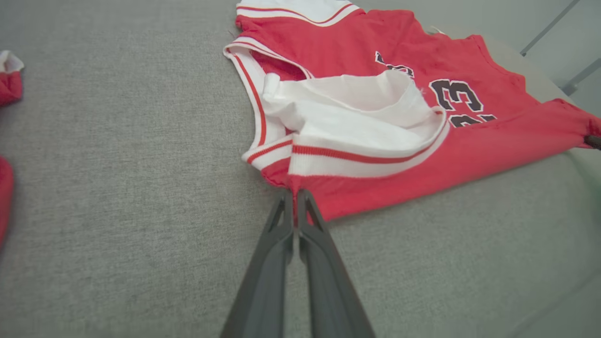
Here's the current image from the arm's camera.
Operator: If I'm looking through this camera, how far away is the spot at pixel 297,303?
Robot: Somewhere near 13.6 centimeters.
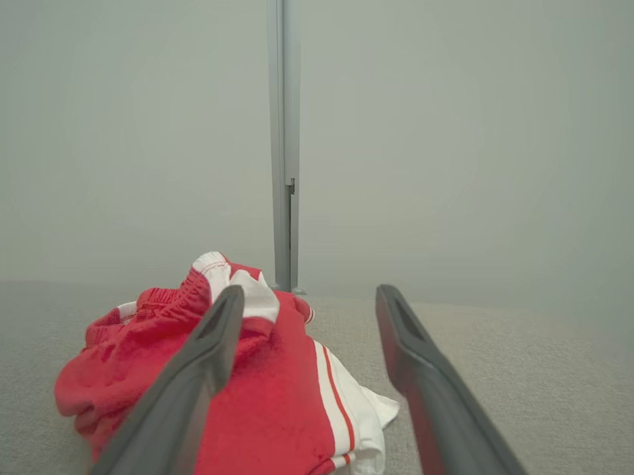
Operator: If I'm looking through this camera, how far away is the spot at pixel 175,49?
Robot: Somewhere near 68.9 centimeters.
